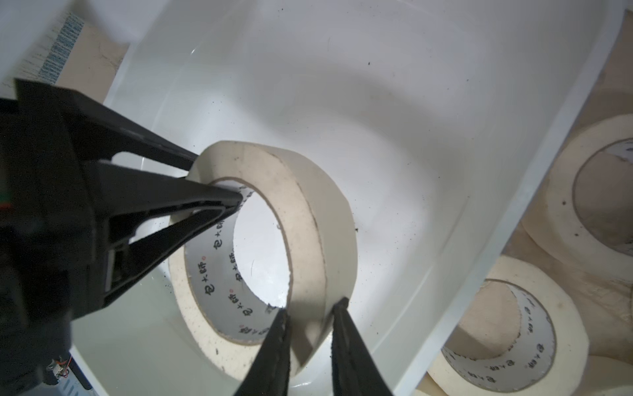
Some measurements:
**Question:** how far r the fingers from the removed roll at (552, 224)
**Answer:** 8 in.

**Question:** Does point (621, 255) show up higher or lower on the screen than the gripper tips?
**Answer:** Higher.

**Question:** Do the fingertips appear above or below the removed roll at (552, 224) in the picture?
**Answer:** Below.

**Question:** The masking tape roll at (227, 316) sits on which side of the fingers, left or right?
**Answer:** Left.

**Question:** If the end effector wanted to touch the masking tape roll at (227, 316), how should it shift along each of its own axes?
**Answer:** Left 2 in / down 1 in / forward 1 in.

